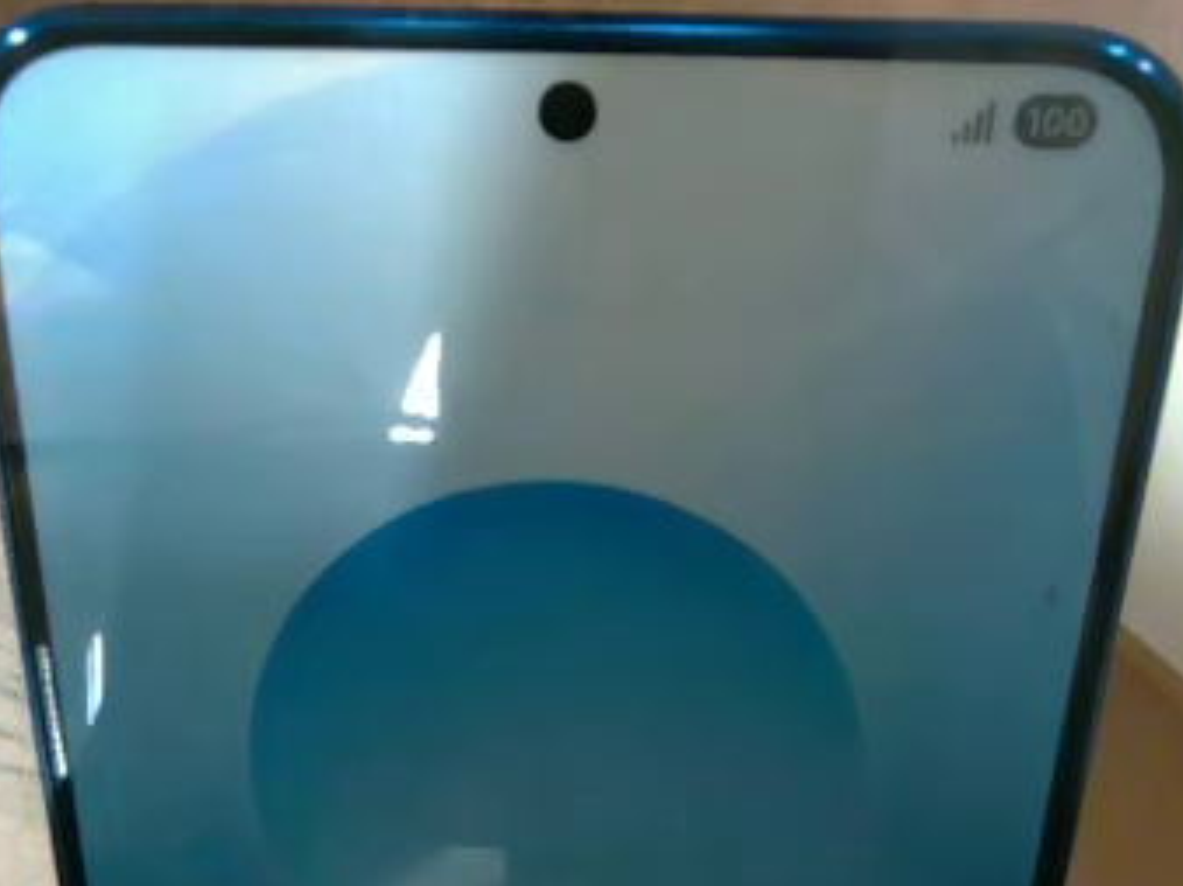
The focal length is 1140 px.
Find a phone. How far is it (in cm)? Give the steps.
Pixel: (579, 348)
Endpoints: (19, 601), (1114, 616)
Size in the image = √((1114 − 19)² + (616 − 601)²) = 1095 px
Physical size ≈ 7.6 cm
Distance = focal length × physical size ÷ size in the image = 1140 × 7.6 ÷ 1095 = 7.9 cm
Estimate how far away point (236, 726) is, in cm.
8.2
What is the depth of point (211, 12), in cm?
6.8
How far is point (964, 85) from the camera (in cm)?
6.8
